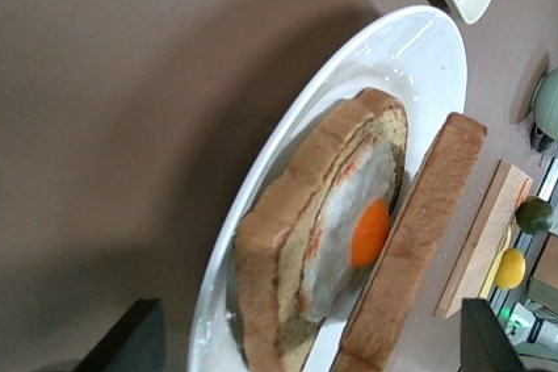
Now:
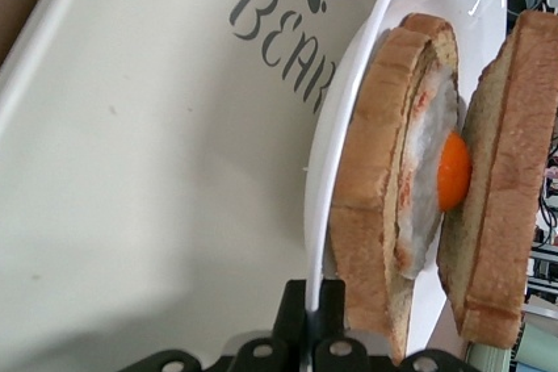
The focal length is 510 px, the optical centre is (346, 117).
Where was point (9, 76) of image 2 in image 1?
out of view
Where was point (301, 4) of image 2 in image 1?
out of view
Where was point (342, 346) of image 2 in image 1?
on the gripper
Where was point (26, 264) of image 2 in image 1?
out of view
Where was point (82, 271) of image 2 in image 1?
out of view
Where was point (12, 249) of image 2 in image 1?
out of view
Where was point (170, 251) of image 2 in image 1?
out of view
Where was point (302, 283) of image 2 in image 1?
on the gripper
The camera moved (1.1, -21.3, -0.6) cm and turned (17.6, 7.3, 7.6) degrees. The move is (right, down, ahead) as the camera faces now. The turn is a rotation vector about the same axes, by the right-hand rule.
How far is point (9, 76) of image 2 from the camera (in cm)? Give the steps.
In image 1: out of view, so can't triangulate
Estimated depth: about 11.0 cm
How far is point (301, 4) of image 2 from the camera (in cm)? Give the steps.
In image 1: out of view, so can't triangulate
Estimated depth: about 21.7 cm
